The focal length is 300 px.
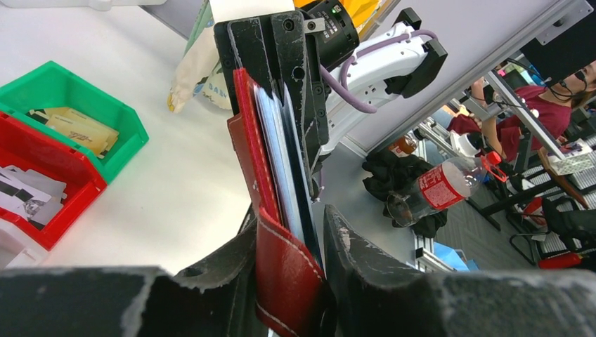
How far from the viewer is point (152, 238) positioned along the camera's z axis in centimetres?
50.2

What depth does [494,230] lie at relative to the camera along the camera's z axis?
11.458ft

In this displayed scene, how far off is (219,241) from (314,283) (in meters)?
0.516

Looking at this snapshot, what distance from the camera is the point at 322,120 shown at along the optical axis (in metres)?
0.242

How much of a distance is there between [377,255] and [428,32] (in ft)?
1.461

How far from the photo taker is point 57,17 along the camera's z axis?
0.617 metres

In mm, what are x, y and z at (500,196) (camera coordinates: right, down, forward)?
(2648, 367, 4033)

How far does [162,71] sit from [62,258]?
44.8 centimetres

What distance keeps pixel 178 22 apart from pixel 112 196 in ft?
1.799

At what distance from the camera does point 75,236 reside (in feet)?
1.454

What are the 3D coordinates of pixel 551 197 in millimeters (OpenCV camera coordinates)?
(3060, 346, 3701)

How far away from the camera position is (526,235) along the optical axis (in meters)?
3.897

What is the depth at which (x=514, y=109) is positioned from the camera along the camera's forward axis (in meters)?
0.923

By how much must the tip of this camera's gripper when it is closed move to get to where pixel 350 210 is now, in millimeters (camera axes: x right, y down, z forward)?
(131, 92, 677)

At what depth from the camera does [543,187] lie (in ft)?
10.947

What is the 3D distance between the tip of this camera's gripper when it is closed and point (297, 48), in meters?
0.108

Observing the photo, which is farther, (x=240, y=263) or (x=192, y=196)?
(x=192, y=196)

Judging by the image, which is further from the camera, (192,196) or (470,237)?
(470,237)

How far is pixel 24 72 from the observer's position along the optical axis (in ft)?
1.712

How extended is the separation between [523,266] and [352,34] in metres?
4.203

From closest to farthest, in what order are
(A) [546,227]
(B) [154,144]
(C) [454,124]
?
(B) [154,144] → (C) [454,124] → (A) [546,227]

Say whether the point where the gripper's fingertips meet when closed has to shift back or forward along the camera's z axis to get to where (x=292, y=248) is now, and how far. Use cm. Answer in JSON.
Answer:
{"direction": "back", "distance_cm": 6.4}

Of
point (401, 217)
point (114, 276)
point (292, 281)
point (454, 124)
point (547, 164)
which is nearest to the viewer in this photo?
point (114, 276)

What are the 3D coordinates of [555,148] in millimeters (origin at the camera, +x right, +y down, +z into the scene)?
(763, -64, 908)

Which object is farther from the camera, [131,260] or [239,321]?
[131,260]

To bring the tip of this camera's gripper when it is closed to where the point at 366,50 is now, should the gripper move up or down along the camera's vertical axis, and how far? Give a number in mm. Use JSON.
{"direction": "up", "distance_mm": 176}

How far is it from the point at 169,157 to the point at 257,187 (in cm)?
56.1
